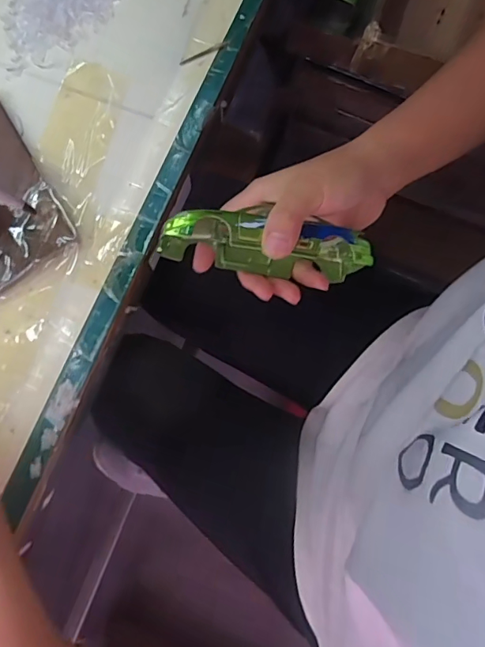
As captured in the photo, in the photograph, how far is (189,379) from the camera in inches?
22.52

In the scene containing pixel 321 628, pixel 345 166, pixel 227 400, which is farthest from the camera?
pixel 227 400

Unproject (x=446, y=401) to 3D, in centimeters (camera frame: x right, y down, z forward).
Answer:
(11.9, 4.1, 31.4)

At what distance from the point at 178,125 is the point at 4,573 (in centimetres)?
29.3

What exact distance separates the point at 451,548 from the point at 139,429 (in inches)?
14.44

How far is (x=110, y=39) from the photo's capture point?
34.1 cm

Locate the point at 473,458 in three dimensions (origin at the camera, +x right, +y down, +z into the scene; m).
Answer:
(0.106, 0.058, 0.253)

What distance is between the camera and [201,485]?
53.9 cm

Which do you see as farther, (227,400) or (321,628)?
(227,400)

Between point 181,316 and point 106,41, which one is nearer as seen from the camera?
point 106,41

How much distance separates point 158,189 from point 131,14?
0.502ft

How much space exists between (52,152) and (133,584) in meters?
0.975

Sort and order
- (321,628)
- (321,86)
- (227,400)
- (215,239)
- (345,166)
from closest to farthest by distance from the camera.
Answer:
(345,166)
(215,239)
(321,628)
(321,86)
(227,400)

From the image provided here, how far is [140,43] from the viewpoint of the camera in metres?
0.342

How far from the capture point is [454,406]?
0.994 ft

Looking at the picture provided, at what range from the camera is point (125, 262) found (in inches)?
13.06

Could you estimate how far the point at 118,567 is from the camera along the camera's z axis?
108.4 cm

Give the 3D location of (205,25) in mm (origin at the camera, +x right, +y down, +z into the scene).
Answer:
(-30, -241, 348)

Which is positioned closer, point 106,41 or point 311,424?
point 106,41

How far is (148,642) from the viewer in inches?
39.77

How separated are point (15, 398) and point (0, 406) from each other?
0.011 metres

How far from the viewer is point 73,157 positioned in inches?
13.29

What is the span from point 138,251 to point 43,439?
13.6 cm
